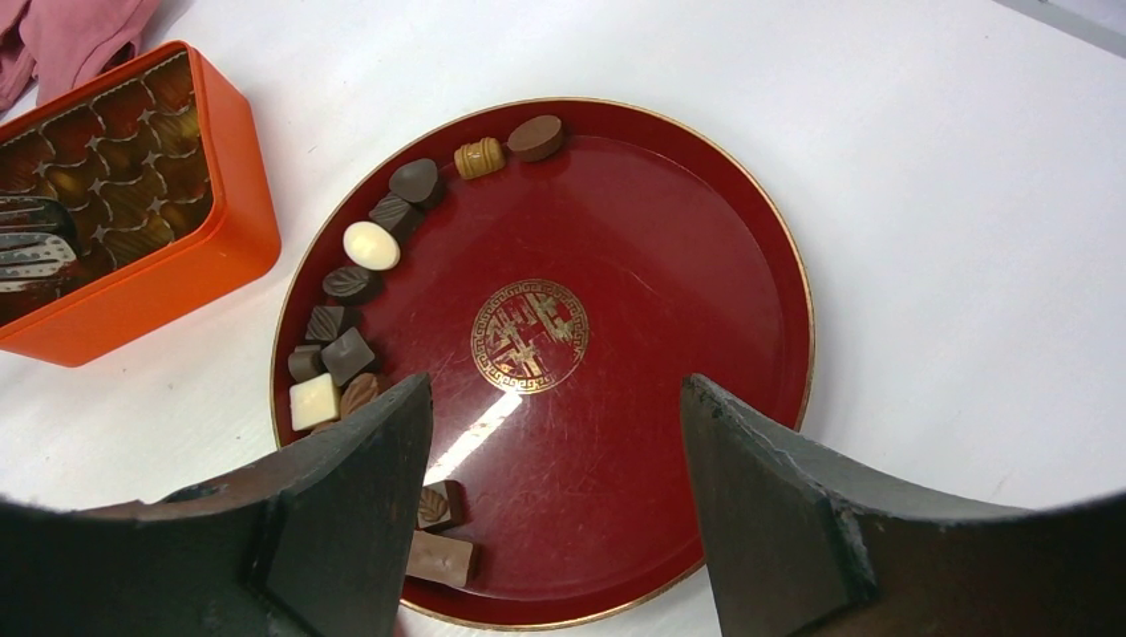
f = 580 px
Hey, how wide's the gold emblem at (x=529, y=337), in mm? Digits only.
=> 69
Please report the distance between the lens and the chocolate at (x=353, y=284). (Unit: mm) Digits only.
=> 353
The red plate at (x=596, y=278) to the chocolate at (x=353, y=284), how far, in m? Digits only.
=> 0.150
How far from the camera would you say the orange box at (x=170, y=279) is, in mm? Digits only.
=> 360
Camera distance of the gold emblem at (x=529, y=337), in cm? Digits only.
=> 33.0
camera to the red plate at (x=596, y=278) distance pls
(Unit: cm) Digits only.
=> 33.5
